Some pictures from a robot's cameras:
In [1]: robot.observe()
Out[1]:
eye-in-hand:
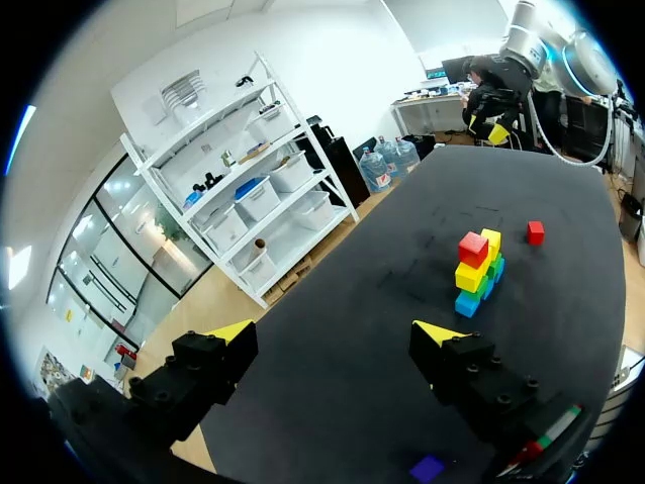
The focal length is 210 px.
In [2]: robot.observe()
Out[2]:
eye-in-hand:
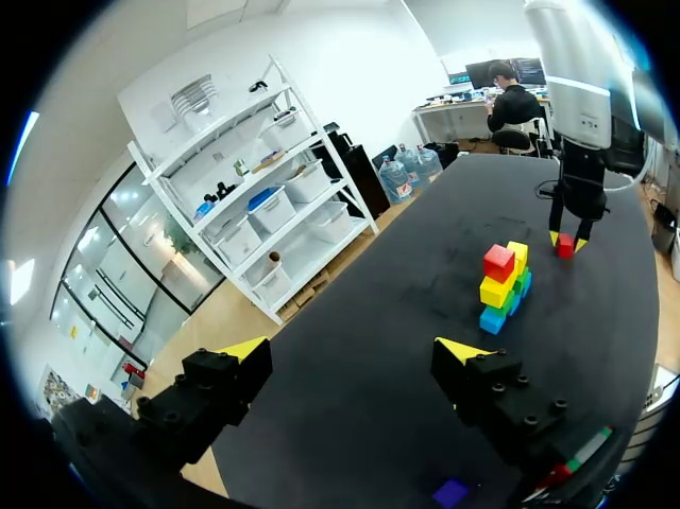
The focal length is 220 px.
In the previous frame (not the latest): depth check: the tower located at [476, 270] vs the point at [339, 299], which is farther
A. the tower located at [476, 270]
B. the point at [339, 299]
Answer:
B
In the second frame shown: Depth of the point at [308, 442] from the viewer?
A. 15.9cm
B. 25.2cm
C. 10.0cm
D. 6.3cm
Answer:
B
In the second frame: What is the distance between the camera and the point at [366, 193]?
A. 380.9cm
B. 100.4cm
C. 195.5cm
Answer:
C
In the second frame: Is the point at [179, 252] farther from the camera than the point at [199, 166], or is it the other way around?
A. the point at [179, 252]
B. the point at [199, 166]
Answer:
A
